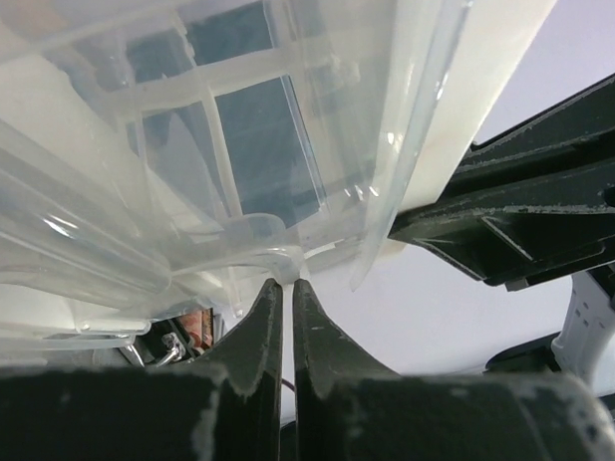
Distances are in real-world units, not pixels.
Question: how far is it the spot at 565,83 to the spot at 159,400
Answer: approx. 0.808 meters

Question: Which sits further from the lens, the spot at 427,365 or the spot at 498,218?
Answer: the spot at 427,365

Question: Of the spot at 578,290 and the spot at 159,400, is the latter farther from the camera? Yes or no?
Answer: no

Question: Is the spot at 323,366 nearer to the point the photo was taken from than the spot at 553,211? Yes or no?
Answer: yes

Question: Using depth, how far is the spot at 578,290 from the spot at 427,365?
Answer: approx. 0.507 meters

